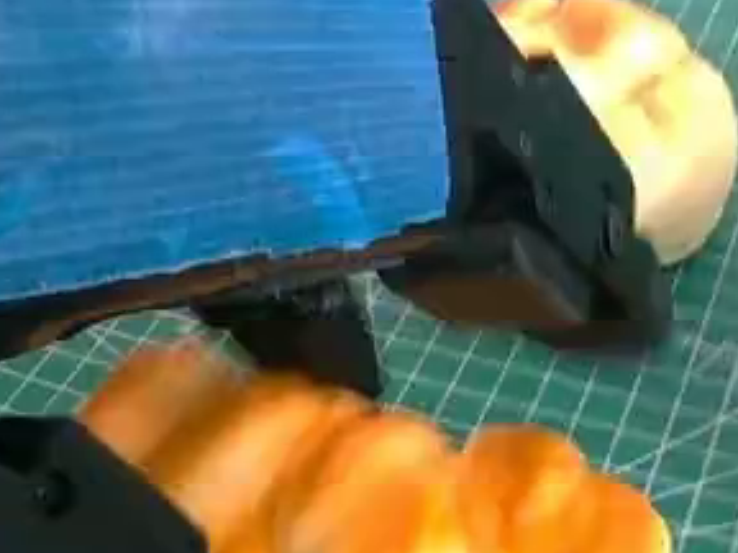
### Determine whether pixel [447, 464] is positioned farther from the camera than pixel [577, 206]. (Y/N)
Y

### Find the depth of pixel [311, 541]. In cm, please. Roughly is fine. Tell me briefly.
About 14 centimetres.

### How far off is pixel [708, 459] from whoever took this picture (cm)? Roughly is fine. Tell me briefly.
Roughly 19 centimetres.

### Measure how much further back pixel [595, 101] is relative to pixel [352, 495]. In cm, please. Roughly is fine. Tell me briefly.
Close to 7 centimetres.

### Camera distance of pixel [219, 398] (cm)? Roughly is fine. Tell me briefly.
I'd say 15 centimetres.

